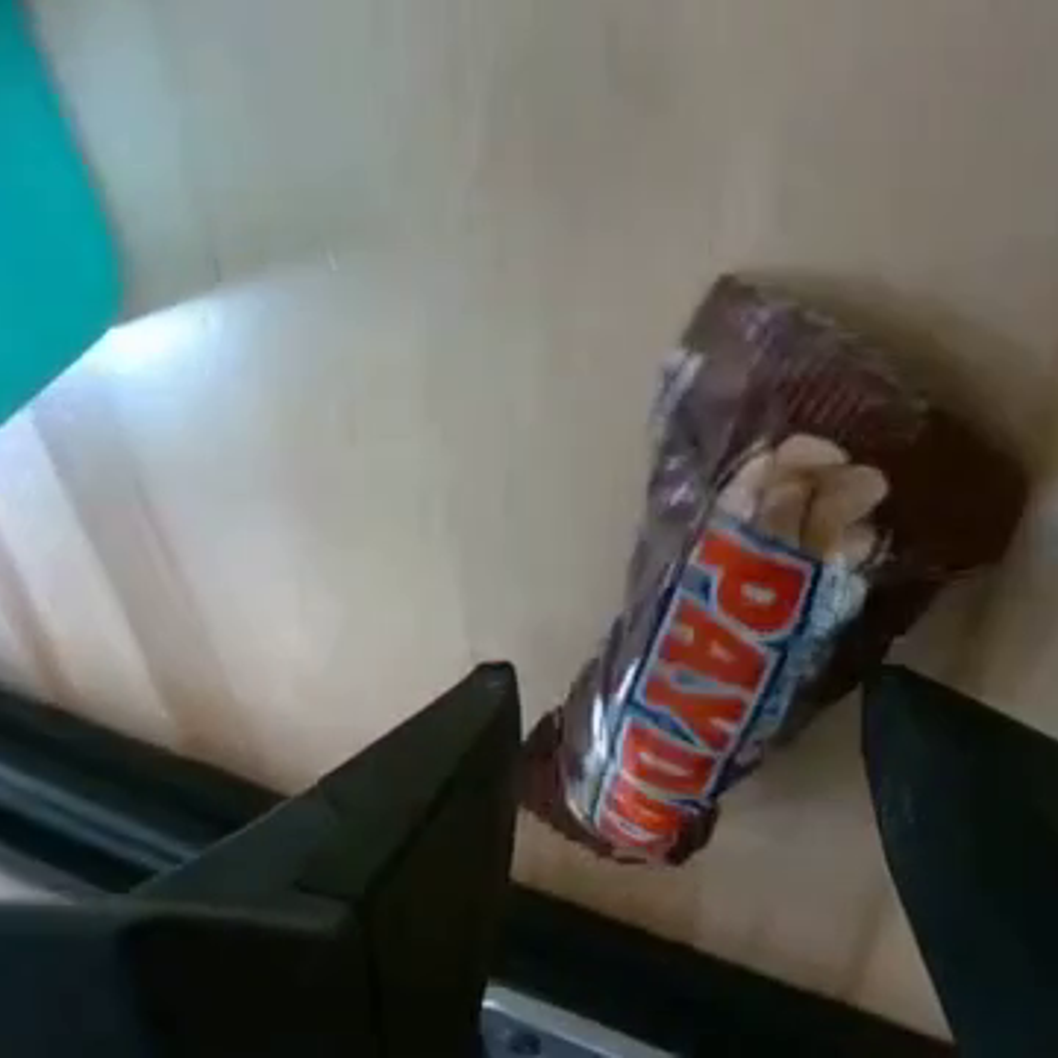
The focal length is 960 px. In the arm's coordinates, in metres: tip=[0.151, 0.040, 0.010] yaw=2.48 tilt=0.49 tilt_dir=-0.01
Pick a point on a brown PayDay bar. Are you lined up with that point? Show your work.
Brown PayDay bar: at (762, 636)
Spot straight below the gripper: (695, 703)
Error right in the image ≈ 0.006 m
Error up in the image ≈ 0.011 m
Image right, in the arm's axes = (cos(yaw), sin(yaw)) = (cos(2.48), sin(2.48)) = (-0.789, 0.614)
Image up, in the arm's axes = (-sin(yaw), cos(yaw)) = (-0.614, -0.789)
Move = error right · image right + error up · image up = 0.006 · (-0.789, 0.614) + 0.011 · (-0.614, -0.789) = (-0.011, -0.005) m
Goal = tip + move = (0.151, 0.040) + (-0.011, -0.005) = (0.140, 0.035) m
Distance to move = √((-0.011)² + (-0.005)²) = 0.012 m
Lined up (within 0.02 m)? 0.012 < 0.02, so yes
